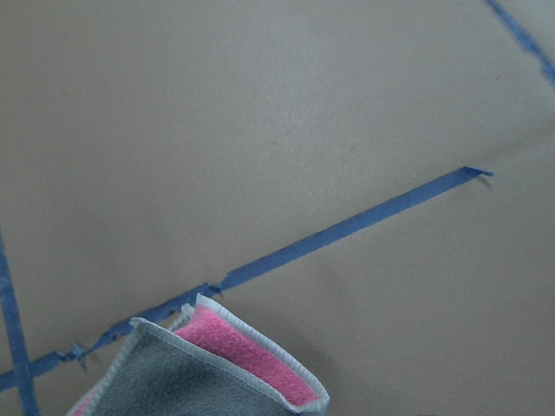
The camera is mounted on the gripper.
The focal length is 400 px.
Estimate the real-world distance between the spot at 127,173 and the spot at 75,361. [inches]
Roughly 5.0 inches
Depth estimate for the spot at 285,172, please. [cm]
Roughly 27.5 centimeters
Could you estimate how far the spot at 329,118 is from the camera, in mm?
Roughly 286 millimeters
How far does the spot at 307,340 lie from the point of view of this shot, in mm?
Roughly 238 millimeters
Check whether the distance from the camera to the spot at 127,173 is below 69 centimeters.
Yes
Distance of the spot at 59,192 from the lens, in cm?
Roughly 28.7 centimeters
